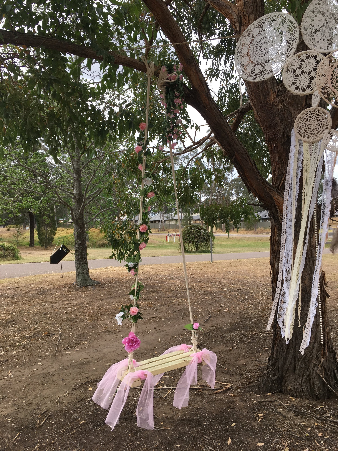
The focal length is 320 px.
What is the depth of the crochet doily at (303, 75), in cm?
159.5
